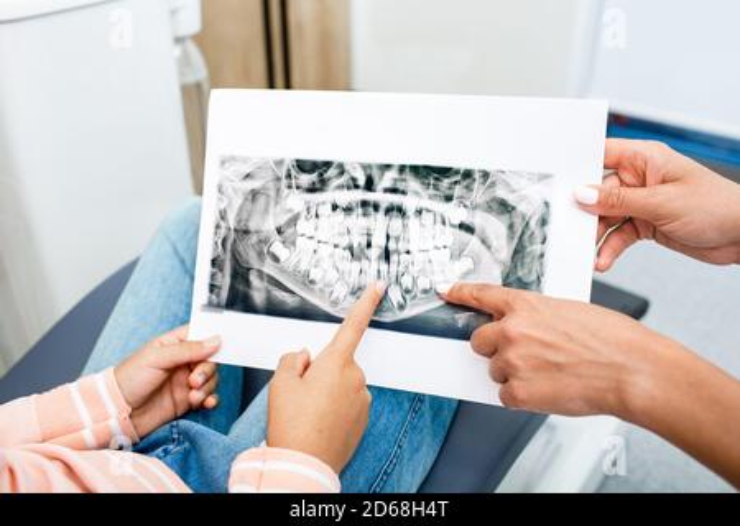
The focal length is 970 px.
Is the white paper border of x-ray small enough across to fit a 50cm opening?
Yes.
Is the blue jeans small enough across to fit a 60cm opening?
Yes.
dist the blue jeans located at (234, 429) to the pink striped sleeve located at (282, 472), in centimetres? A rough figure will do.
Just about 12cm.
